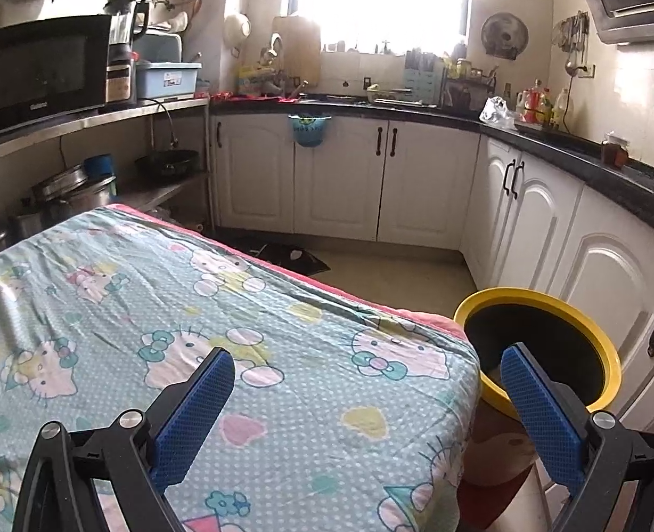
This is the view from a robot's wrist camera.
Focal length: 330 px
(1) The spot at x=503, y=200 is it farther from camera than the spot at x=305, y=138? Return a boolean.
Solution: false
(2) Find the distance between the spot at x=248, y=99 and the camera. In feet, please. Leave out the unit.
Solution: 4.3
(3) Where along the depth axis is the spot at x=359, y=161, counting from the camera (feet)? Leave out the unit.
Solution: 4.6
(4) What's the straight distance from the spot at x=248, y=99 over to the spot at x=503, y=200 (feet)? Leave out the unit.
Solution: 3.8
